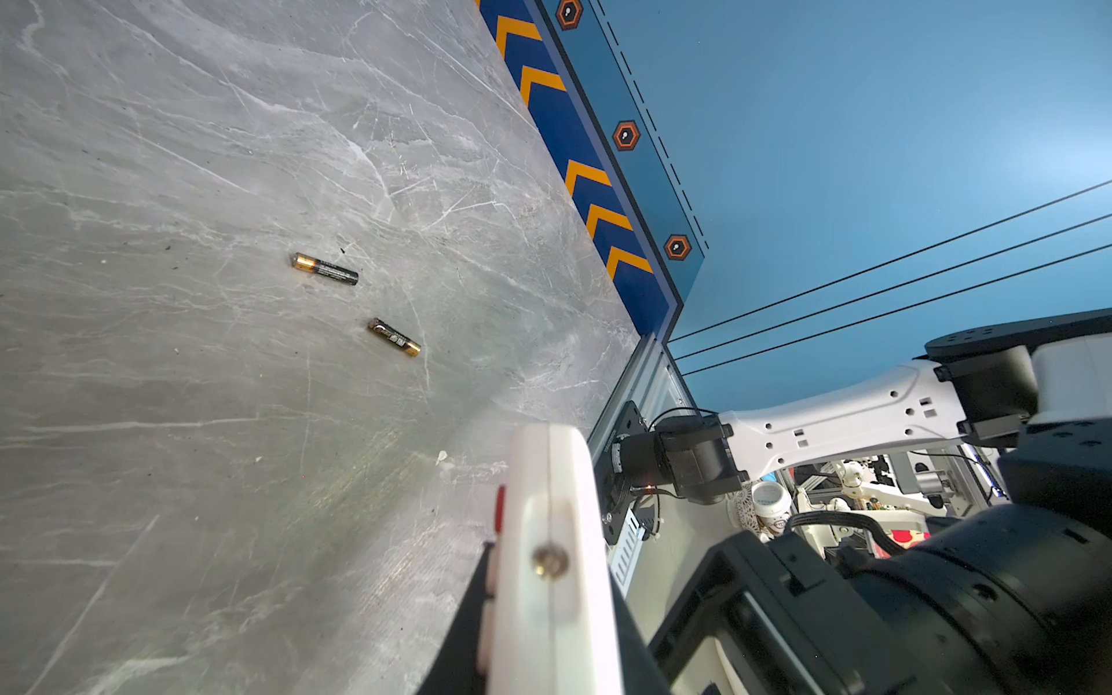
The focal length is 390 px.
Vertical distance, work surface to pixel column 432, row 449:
0.000 m
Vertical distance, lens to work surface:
0.276 m
